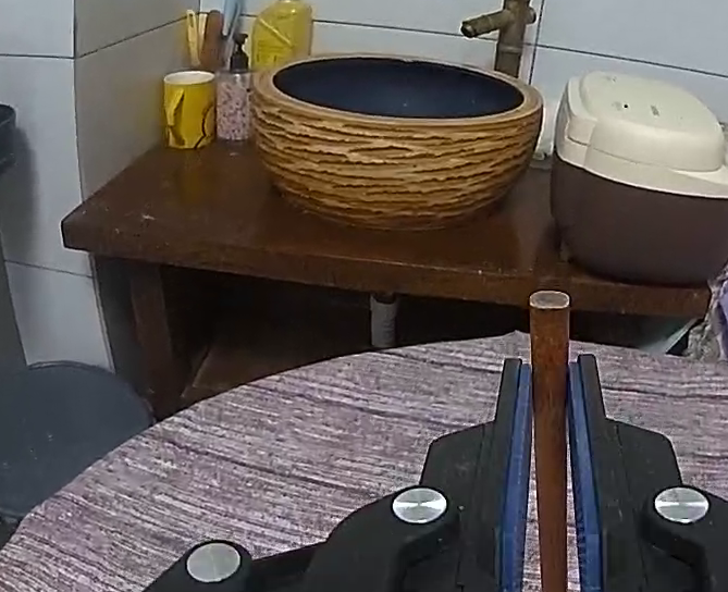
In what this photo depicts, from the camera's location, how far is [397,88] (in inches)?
37.93

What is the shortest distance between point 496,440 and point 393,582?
0.03 meters

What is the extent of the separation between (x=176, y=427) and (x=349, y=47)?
0.78 metres

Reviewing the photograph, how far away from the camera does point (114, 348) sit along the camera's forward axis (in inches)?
37.55

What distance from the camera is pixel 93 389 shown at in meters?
0.90

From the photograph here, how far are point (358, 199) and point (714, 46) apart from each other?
70.2 centimetres

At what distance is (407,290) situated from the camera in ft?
2.40

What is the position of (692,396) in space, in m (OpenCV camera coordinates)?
(0.272, 0.092, 0.513)

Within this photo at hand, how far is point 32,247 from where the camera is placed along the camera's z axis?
880 millimetres

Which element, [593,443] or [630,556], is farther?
[593,443]

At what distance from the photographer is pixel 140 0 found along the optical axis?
0.86m

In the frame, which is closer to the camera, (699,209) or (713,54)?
(699,209)

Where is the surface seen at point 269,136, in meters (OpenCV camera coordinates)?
(-0.116, -0.182, 0.770)

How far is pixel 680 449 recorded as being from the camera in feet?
1.51

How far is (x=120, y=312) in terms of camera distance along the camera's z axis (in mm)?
951

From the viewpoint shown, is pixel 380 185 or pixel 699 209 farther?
pixel 380 185

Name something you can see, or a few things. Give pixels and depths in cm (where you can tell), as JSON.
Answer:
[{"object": "round table", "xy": [286, 456], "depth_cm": 46.6}, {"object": "wooden handle", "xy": [548, 346]}]

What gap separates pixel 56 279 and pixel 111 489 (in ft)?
1.86
